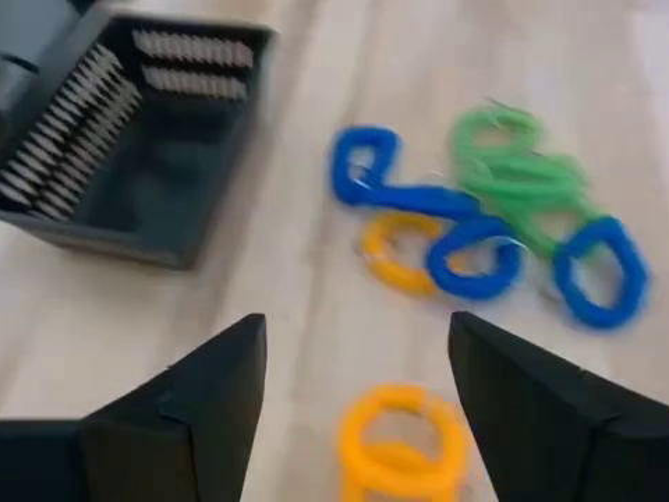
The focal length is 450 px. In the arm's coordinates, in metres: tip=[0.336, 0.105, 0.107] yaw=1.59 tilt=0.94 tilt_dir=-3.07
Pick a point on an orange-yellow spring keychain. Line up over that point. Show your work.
Orange-yellow spring keychain: at (388, 469)
Where the gripper would land: (353, 427)
Error right in the picture ≈ 0.015 m
Error up in the picture ≈ -0.017 m
Picture right, in the arm's axes = (cos(yaw), sin(yaw)) = (cos(1.59), sin(1.59)) = (-0.019, 1.000)
Picture up, in the arm's axes = (-sin(yaw), cos(yaw)) = (-1.000, -0.019)
Move = error right · picture right + error up · picture up = 0.015 · (-0.019, 1.000) + (-0.017) · (-1.000, -0.019) = (0.017, 0.015) m
Target = tip + move = (0.336, 0.105) + (0.017, 0.015) = (0.353, 0.120) m
Length of the move = √(0.017² + 0.015²) = 0.023 m
Lined up before moving (within 0.02 m)? 0.023 ≥ 0.02, so no
